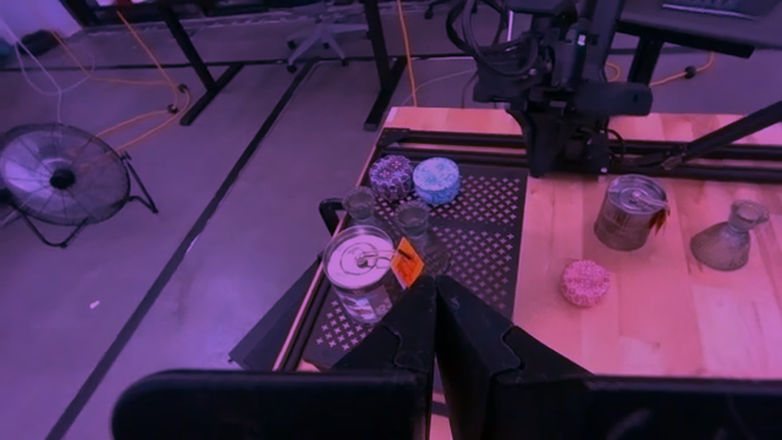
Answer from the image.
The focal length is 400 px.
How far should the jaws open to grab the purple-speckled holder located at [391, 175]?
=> Looks like 2.3 inches.
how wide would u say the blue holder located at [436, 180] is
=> Just about 2.4 inches.
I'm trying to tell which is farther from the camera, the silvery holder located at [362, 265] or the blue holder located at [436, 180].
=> The blue holder, I'd say.
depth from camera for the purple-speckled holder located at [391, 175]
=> Roughly 21.3 inches.
